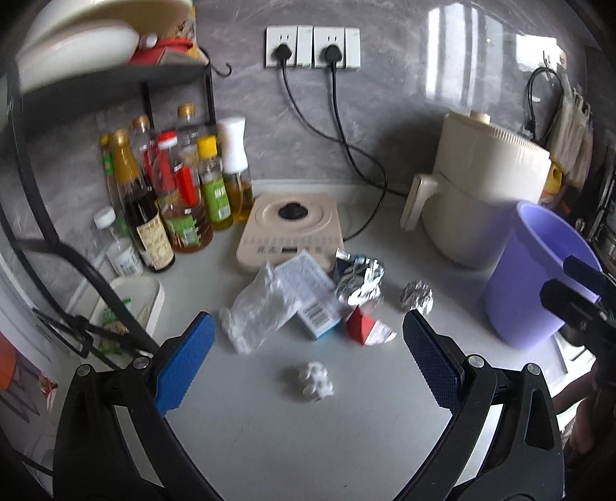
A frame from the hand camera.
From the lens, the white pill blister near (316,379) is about 9.1 inches away.
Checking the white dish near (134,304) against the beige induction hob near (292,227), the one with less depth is the white dish.
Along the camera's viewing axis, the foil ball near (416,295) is 11.2 inches out.
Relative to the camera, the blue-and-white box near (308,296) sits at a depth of 11.3 inches.
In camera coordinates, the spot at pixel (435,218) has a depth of 15.7 inches.
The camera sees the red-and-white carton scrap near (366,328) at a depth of 10.3 inches.
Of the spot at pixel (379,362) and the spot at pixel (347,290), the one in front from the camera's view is the spot at pixel (379,362).
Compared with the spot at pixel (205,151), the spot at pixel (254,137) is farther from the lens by 3.7 inches.
